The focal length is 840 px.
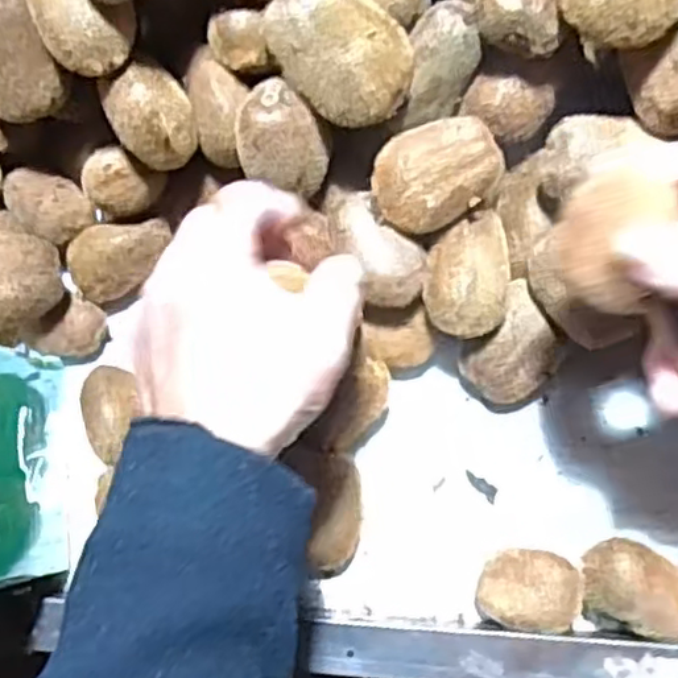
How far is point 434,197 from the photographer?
423 mm

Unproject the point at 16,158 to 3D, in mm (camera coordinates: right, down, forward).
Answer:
(-194, -108, 496)

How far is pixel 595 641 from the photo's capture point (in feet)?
1.456

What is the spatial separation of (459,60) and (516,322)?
0.138 meters

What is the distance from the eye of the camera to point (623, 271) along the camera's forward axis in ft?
1.016

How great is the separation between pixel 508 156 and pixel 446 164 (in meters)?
0.079

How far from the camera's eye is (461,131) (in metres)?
0.419

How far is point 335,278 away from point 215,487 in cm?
11.9

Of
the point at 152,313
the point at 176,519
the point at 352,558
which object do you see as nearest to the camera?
the point at 176,519

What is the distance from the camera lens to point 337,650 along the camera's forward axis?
45.0 centimetres

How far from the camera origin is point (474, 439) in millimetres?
492

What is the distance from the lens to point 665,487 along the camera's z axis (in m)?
0.482

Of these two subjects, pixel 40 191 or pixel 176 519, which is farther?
pixel 40 191

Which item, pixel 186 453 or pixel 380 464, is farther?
pixel 380 464

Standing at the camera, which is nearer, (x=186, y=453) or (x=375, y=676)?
(x=186, y=453)

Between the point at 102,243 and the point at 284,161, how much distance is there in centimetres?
12.4

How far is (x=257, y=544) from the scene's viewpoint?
12.06 inches

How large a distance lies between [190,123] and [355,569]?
265 mm

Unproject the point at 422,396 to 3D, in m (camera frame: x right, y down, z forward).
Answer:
(0.048, 0.034, 0.496)

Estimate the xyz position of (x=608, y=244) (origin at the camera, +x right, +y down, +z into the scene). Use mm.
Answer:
(96, -33, 311)

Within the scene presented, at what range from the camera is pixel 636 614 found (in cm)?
43.3

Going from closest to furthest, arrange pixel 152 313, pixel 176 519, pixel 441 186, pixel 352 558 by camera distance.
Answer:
pixel 176 519 → pixel 152 313 → pixel 441 186 → pixel 352 558

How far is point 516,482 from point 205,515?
0.244 m
